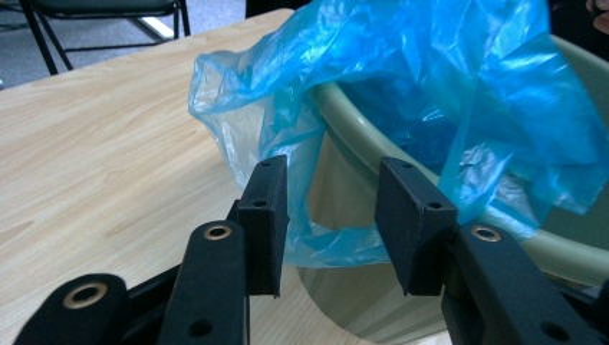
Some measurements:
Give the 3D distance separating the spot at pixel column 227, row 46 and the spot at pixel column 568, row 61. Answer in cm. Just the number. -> 45
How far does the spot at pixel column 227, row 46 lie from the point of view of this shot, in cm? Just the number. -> 51
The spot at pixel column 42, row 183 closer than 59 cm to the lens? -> yes
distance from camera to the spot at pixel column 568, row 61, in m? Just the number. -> 0.22
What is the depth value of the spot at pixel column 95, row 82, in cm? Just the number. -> 40
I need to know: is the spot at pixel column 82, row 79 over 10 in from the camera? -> yes
